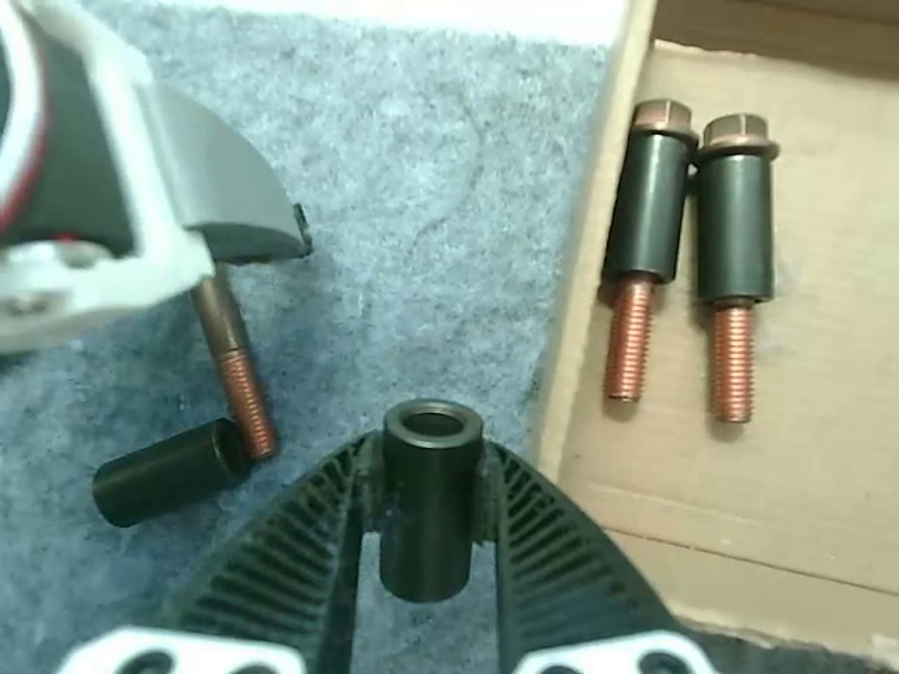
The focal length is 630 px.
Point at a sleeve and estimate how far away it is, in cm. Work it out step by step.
Location: (429, 497)
Edge pixels: (416, 601), (435, 401)
Apparent size = √((435 - 416)² + (601 - 401)²) = 201 px
Physical size ≈ 3.9 cm
Distance from the camera = focal length × physical size / apparent size = 630 × 3.9 / 201 = 12.2 cm
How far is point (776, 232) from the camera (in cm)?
16.8
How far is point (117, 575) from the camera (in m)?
0.172
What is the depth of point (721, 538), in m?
0.162
